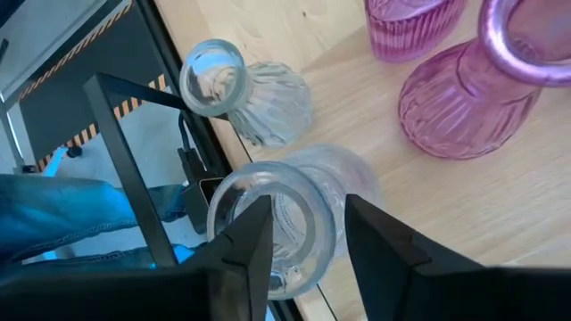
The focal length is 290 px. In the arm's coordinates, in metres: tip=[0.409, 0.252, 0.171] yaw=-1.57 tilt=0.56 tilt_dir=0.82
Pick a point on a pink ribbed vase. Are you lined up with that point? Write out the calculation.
Pink ribbed vase: pixel (409, 23)
Where the gripper would land: (313, 209)
Error right in the image: about 0.032 m
Error up in the image: about 0.092 m
Image right, in the arm's axes = (cos(yaw), sin(yaw)) = (cos(-1.57), sin(-1.57)) = (0.001, -1.000)
Image up, in the arm's axes = (-sin(yaw), cos(yaw)) = (1.000, 0.001)
Move = error right * image right + error up * image up = 0.032 * (0.001, -1.000) + 0.092 * (1.000, 0.001) = (0.092, -0.032) m
New position = tip + move = (0.409, 0.252) + (0.092, -0.032) = (0.501, 0.220) m
Distance to move = sqrt(0.092^2 + (-0.032)^2) = 0.097 m
Lined up (within 0.02 m)? 0.097 >= 0.02, so no
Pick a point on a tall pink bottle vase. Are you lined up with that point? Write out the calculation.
Tall pink bottle vase: pixel (465, 103)
Where the gripper would land: (313, 209)
Error right in the image: about 0.054 m
Error up in the image: about 0.042 m
Image right, in the arm's axes = (cos(yaw), sin(yaw)) = (cos(-1.57), sin(-1.57)) = (0.001, -1.000)
Image up, in the arm's axes = (-sin(yaw), cos(yaw)) = (1.000, 0.001)
Move = error right * image right + error up * image up = 0.054 * (0.001, -1.000) + 0.042 * (1.000, 0.001) = (0.042, -0.054) m
New position = tip + move = (0.409, 0.252) + (0.042, -0.054) = (0.451, 0.198) m
Distance to move = sqrt(0.042^2 + (-0.054)^2) = 0.068 m
Lined up (within 0.02 m)? 0.068 >= 0.02, so no
